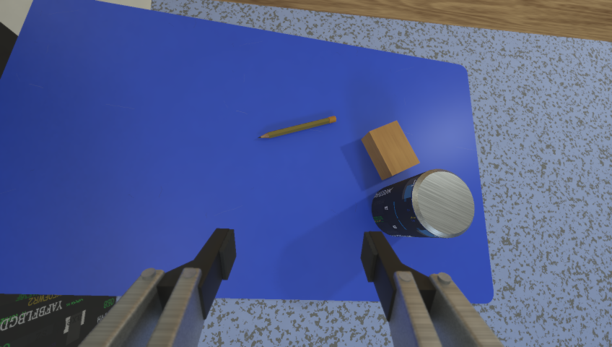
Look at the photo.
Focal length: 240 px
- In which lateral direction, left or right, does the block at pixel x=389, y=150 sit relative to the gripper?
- right
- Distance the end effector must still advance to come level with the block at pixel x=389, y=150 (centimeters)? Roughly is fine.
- approximately 23 centimeters
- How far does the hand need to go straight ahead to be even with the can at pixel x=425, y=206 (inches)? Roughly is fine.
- approximately 5 inches
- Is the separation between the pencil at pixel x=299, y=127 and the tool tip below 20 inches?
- yes
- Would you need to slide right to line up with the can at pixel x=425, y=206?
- yes
